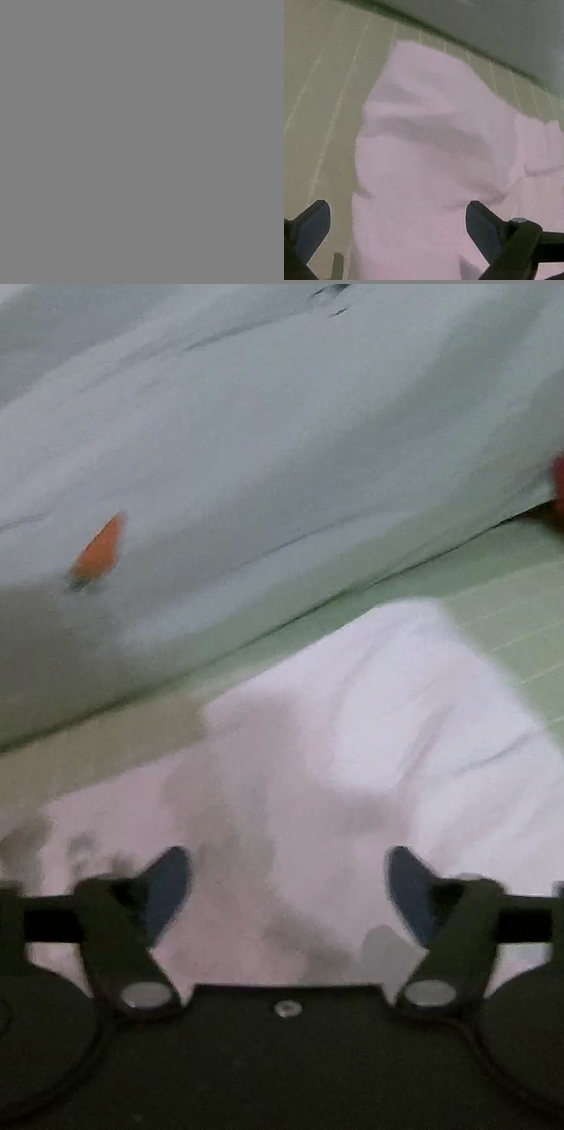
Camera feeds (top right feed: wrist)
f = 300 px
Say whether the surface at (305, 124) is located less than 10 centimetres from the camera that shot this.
no
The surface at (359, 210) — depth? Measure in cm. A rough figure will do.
20 centimetres
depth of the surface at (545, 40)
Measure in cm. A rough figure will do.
36 centimetres
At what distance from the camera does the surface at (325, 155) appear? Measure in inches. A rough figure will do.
9 inches
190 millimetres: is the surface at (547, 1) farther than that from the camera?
yes
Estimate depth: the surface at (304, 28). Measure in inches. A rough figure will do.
12 inches
